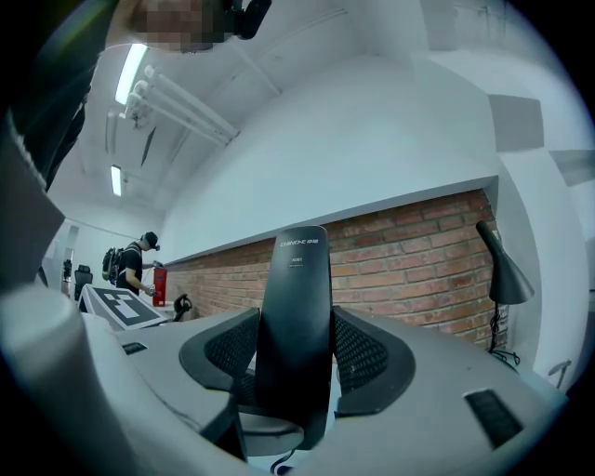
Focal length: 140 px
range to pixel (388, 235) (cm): 54
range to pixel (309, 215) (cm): 61
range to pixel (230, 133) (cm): 135
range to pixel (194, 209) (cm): 145
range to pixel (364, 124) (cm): 55
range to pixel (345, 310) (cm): 10
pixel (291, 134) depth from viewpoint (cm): 82
